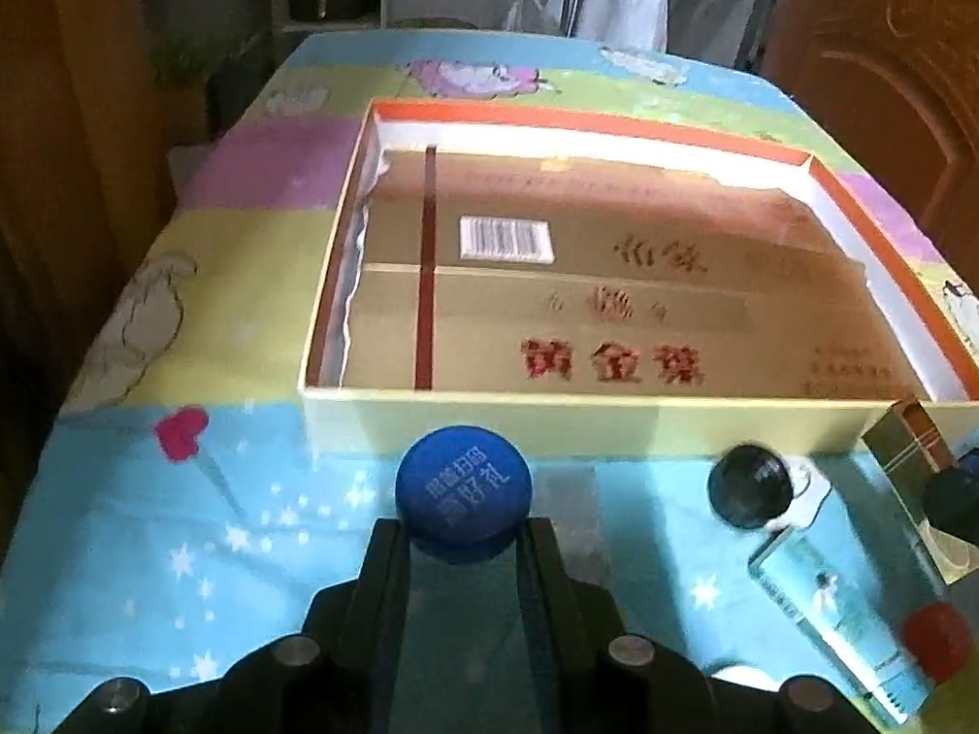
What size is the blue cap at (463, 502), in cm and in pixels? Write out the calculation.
Physical span ≈ 2.9 cm
Edge pixels: (463, 425), (463, 561)
Span in pixels = 561 − 425 = 136 px
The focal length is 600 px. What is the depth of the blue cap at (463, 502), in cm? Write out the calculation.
Depth = focal length × physical span / span in pixels = 600 × 2.9 / 136 = 12.8 cm
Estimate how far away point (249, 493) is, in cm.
18.1
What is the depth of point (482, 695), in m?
0.15
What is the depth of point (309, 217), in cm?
28.7
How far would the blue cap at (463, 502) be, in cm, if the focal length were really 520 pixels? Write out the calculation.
Depth = focal length × physical span / span in pixels = 520 × 2.9 / 136 = 11.1 cm
